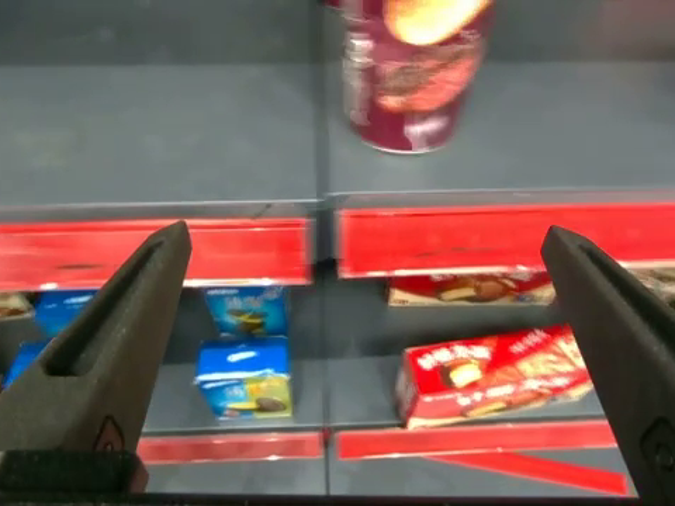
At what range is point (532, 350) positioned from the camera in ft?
1.655

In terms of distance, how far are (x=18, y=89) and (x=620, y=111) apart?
15.53 inches

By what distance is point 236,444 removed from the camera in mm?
549

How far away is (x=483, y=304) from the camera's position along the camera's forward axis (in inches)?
25.19

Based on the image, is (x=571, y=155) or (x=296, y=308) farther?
(x=296, y=308)

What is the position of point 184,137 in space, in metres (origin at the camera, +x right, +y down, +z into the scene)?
(-0.092, -0.070, 0.277)

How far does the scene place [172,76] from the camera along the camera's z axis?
314mm

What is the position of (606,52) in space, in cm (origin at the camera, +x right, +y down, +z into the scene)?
(19.4, -14.4, 32.7)

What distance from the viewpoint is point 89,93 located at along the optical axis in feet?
0.991

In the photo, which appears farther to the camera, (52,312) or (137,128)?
(52,312)

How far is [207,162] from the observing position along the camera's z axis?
26.4cm

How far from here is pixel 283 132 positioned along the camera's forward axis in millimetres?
278

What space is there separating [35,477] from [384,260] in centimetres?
21.1

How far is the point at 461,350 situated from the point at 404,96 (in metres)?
0.344

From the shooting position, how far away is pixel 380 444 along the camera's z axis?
55.8 centimetres

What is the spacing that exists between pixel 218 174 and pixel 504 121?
176 mm

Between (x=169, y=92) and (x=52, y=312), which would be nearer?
(x=169, y=92)

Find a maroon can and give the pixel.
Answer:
(409, 70)
